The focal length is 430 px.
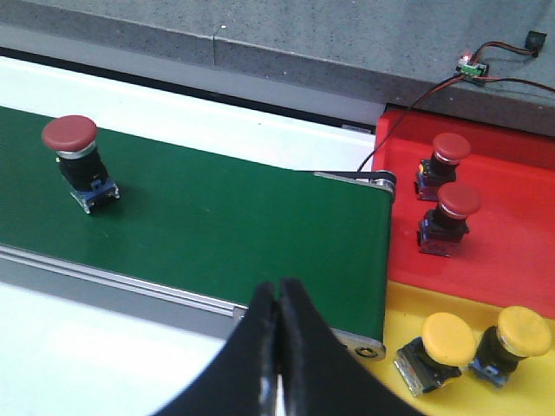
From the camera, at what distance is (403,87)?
1.610 feet

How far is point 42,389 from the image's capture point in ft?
1.089

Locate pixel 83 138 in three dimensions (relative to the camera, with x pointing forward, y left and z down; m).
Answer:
(0.308, 0.137, -0.043)

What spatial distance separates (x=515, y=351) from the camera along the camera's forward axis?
0.990 ft

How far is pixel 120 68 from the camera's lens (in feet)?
1.909

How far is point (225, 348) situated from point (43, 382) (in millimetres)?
327

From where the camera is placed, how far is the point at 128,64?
572mm

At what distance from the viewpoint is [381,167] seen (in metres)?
0.473

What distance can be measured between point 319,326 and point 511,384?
35.0 centimetres

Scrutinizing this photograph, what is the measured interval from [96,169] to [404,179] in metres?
0.335

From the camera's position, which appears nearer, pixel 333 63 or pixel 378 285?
pixel 378 285

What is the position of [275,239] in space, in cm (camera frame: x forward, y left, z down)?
(35.4, 0.0, 3.4)

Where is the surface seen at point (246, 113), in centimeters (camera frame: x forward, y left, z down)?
(56.7, 3.8, -11.2)

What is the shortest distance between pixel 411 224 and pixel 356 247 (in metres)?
0.130

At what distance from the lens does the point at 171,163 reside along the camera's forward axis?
1.311 feet

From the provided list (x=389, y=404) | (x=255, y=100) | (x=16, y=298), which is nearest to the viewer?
(x=389, y=404)

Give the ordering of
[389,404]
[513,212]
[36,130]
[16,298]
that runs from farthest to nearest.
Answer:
1. [513,212]
2. [36,130]
3. [16,298]
4. [389,404]

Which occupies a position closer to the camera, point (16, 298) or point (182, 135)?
point (16, 298)

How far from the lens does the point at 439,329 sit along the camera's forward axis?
30.2 cm

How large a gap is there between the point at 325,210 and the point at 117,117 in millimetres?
315

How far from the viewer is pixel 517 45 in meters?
0.548

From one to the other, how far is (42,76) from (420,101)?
0.491m
